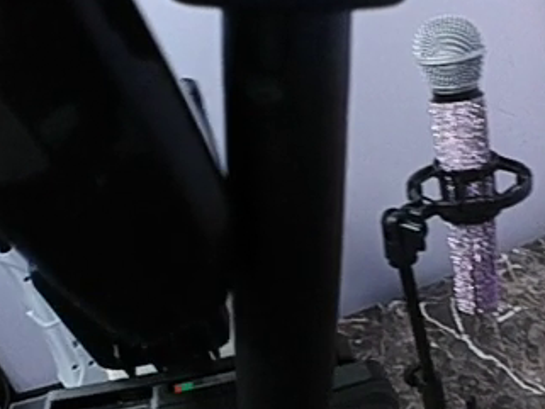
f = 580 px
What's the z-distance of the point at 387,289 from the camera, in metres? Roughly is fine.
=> roughly 0.87 m
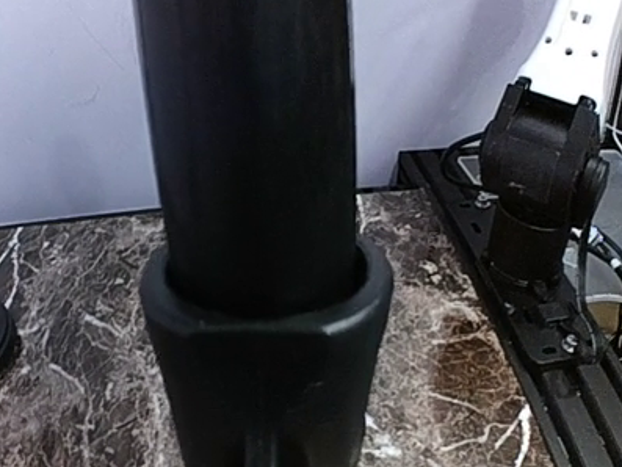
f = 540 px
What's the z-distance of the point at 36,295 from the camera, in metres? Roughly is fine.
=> roughly 0.41 m
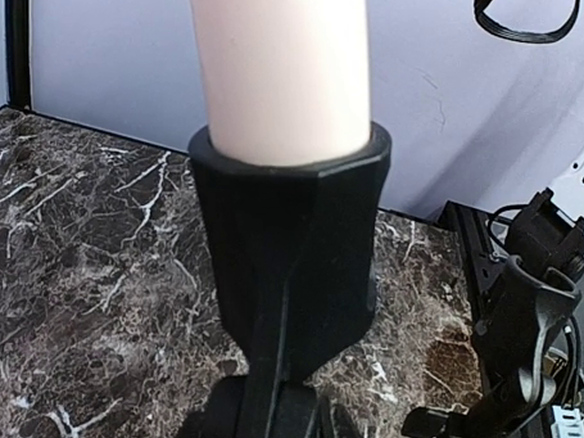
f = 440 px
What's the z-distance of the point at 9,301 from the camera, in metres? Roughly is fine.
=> roughly 0.33 m
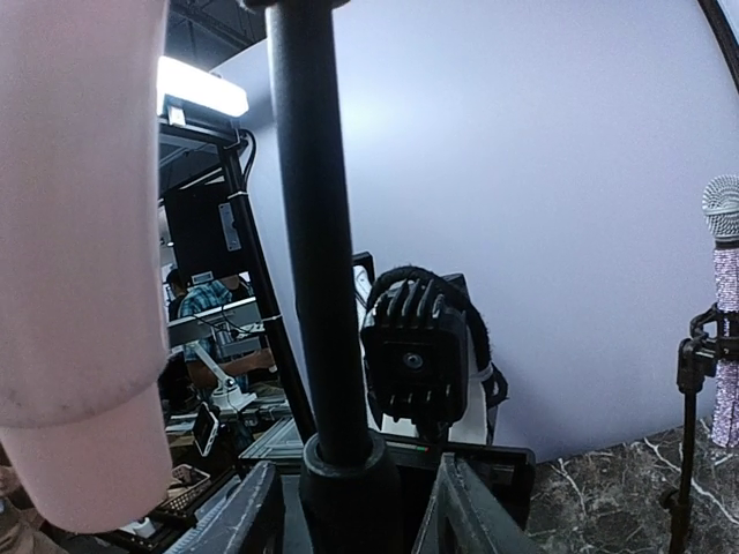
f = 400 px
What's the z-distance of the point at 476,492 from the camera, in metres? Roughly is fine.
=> roughly 0.08 m
